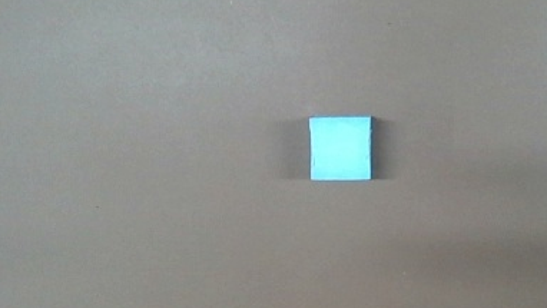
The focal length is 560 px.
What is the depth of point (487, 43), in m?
0.583
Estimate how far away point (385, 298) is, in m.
0.635
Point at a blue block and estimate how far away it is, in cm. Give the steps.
Pixel: (340, 139)
Edge pixels: (340, 116), (340, 179)
Size in pixels = 179 - 116 = 63 px
True size ≈ 6.2 cm
Distance from the camera = focal length · true size / size in pixels = 560 · 6.2 / 63 = 55.1 cm
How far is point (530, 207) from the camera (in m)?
0.612
